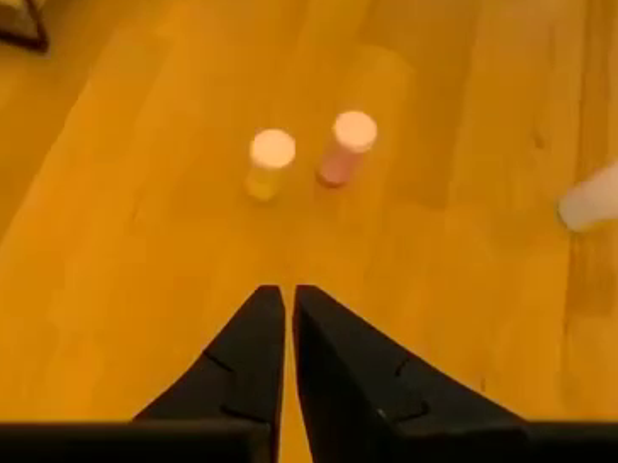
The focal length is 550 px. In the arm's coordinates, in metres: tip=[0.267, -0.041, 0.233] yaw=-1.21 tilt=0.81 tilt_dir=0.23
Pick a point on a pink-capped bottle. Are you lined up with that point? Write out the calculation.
Pink-capped bottle: pixel (269, 160)
Going straight down, the gripper lands at: (196, 427)
Error right in the picture ≈ 0.034 m
Error up in the picture ≈ 0.146 m
Picture right, in the arm's axes = (cos(yaw), sin(yaw)) = (cos(-1.21), sin(-1.21)) = (0.353, -0.936)
Picture up, in the arm's axes = (-sin(yaw), cos(yaw)) = (0.936, 0.353)
Move = error right × picture right + error up × picture up = 0.034 × (0.353, -0.936) + 0.146 × (0.936, 0.353) = (0.149, 0.020) m
New position = tip + move = (0.267, -0.041) + (0.149, 0.020) = (0.416, -0.021) m
Length of the move = √(0.149² + 0.020²) = 0.150 m
Lined up (within 0.02 m)? 0.150 ≥ 0.02, so no
